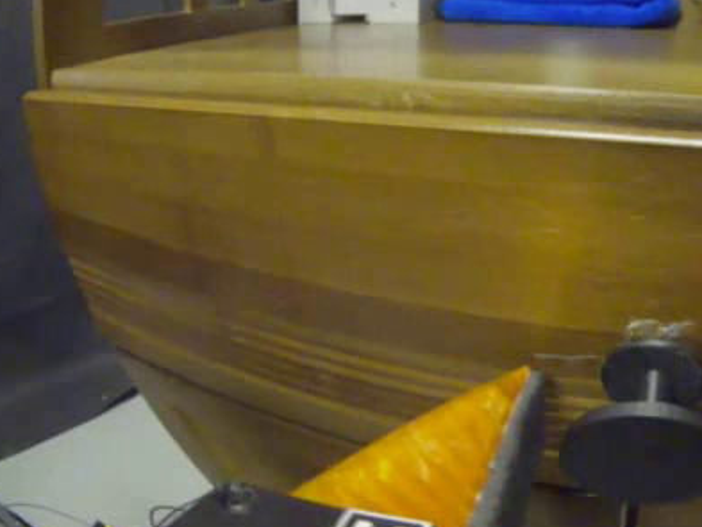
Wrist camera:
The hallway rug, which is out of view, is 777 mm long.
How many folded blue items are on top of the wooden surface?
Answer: One
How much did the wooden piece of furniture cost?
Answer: Can't tell from the photo
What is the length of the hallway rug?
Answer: 777 mm
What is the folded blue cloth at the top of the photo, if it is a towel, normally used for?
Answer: Drying or wiping things
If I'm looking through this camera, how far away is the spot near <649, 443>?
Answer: 10.3 cm
